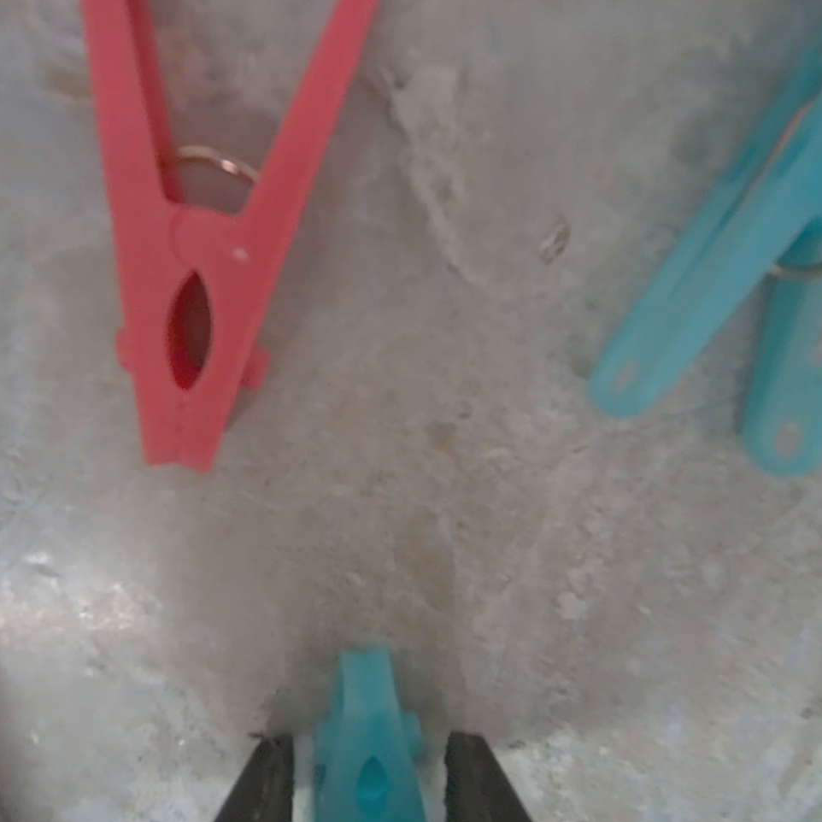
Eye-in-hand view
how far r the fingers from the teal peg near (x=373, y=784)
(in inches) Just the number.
0.4
